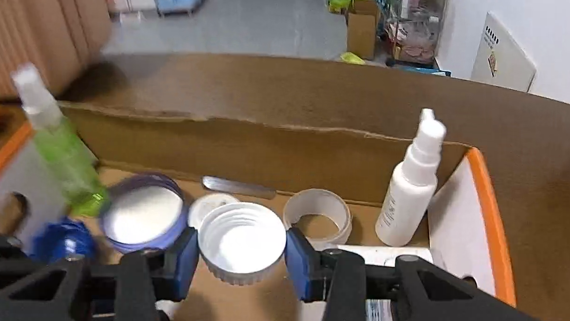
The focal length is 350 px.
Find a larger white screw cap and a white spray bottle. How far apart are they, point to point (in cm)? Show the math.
Larger white screw cap: pixel (241, 244), depth ≈ 12.9 cm
White spray bottle: pixel (409, 195), depth ≈ 18.3 cm
Gap in the image plane ≈ 9.7 cm
Depth gap = 18.3 − 12.9 = 5.4 cm
Straight-line distance = √(gap in the image plane² + depth gap²) = √(9.7² + 5.4²) = 11.1 cm
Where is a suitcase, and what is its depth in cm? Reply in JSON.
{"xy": [8, 3], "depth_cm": 29.0}
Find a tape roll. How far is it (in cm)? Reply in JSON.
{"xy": [318, 209], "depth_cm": 23.2}
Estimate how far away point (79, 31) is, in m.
0.37
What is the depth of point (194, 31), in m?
2.32
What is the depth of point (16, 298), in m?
0.06
